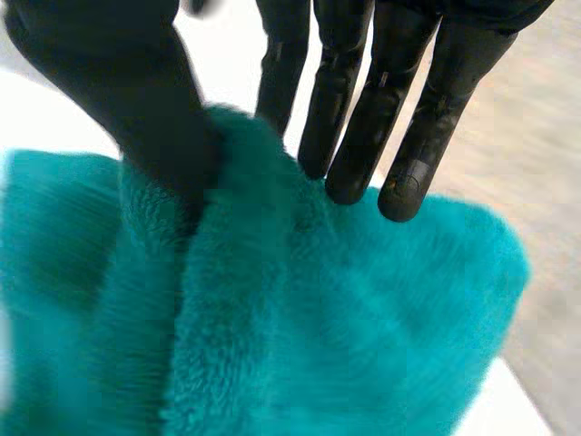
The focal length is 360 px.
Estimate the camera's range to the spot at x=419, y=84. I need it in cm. ~76.1 cm.
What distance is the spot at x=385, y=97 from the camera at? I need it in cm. ~13.3 cm.
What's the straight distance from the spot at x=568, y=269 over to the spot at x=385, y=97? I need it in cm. ~54.6 cm.
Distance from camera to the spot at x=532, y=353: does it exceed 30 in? Nope.
